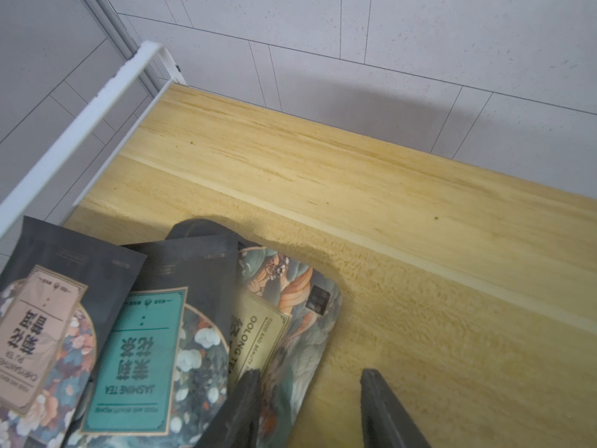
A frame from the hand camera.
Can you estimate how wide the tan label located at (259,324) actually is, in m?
0.019 m.
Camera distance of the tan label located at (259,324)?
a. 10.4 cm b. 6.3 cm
a
